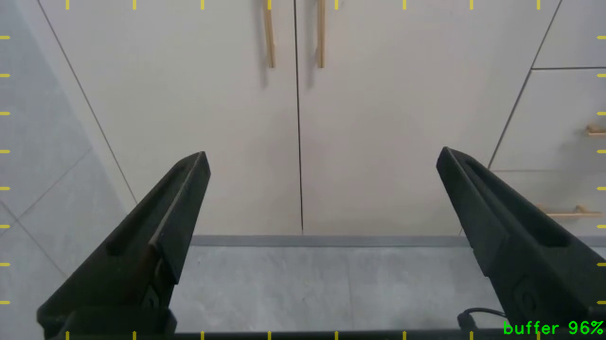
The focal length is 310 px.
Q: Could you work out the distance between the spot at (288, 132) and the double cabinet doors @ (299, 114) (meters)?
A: Approximately 0.043 m.
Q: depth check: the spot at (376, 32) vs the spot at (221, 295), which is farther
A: The spot at (221, 295).
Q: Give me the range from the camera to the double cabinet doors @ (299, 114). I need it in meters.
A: Approximately 0.581 m.
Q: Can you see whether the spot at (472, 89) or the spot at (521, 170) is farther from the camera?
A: The spot at (521, 170).
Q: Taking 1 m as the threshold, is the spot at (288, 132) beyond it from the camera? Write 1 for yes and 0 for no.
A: 0
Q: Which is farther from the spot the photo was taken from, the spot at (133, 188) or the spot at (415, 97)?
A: The spot at (133, 188).
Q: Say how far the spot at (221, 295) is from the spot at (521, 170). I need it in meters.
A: Approximately 0.758 m.
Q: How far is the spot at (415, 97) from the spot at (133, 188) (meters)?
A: Approximately 0.631 m.
